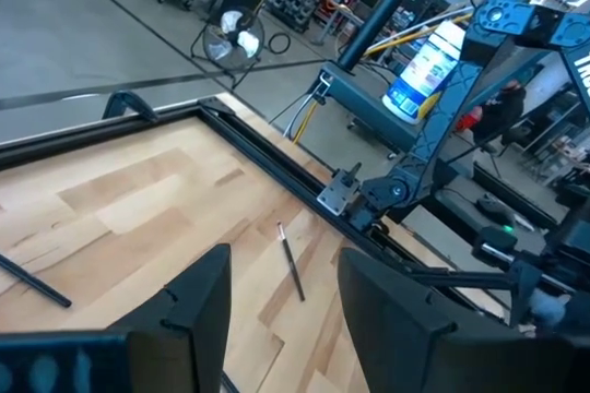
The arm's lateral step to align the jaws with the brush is 23.7 centimeters left.
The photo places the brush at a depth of 31.4 centimeters.
